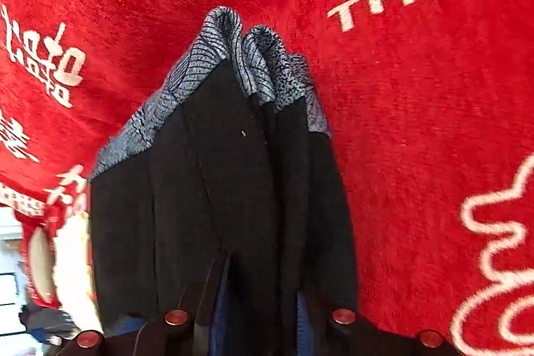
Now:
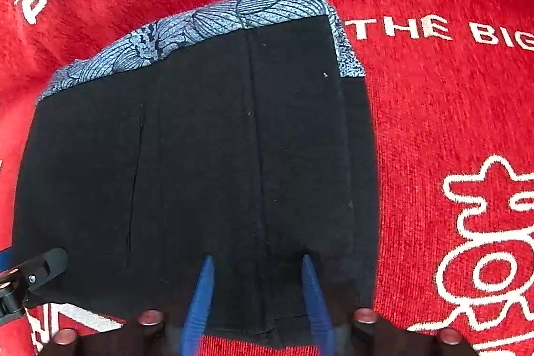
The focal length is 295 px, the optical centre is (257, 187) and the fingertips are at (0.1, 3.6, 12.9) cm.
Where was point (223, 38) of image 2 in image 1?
[172, 118]
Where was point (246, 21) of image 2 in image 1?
[177, 96]
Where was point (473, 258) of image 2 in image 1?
[501, 305]
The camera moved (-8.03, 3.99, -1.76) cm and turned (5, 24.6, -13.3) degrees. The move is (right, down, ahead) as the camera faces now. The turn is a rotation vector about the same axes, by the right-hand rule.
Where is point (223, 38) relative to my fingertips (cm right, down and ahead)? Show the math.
In image 1: (172, 118)
Lens distortion: large, but it mostly cancels out here
With the camera's turn undone = (172, 118) rotated by (-5, -24.6, 13.3) degrees = (31, 93)
Parallax in x = 31 - 223 = -192 px
Pixels from centre = 31 - 257 = -226 px
Depth = (focal length * move right - pixels from centre * move ahead) / parallax = (295 * (-8.03) - (-226) * (-1.76)) / (-192) = (-2368.85 - 397.76) / (-192) = -2766.61 / (-192) = 14.4 cm
Right of the camera ~ -1.8 cm
Down from the camera ~ -8.0 cm
Offset = (right, down, depth) - fingertips = (-1.8, -8.0, 14.4) - (0.1, 3.6, 12.9) = (-1.9, -11.6, 1.5) cm
Between the fingers? no
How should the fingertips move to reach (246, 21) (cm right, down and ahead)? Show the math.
In image 1: (177, 96)
Lens distortion: large, but it mostly cancels out here
With the camera's turn undone = (177, 96) rotated by (-5, -24.6, 13.3) degrees = (46, 71)
Parallax in x = 46 - 246 = -200 px
Pixels from centre = 46 - 257 = -211 px
Depth = (focal length * move right - pixels from centre * move ahead) / parallax = (295 * (-8.03) - (-211) * (-1.76)) / (-200) = (-2368.85 - 371.36) / (-200) = -2740.21 / (-200) = 13.7 cm
Right of the camera ~ -0.6 cm
Down from the camera ~ -8.7 cm
Offset = (right, down, depth) - fingertips = (-0.6, -8.7, 13.7) - (0.1, 3.6, 12.9) = (-0.7, -12.3, 0.8) cm
Between the fingers? no
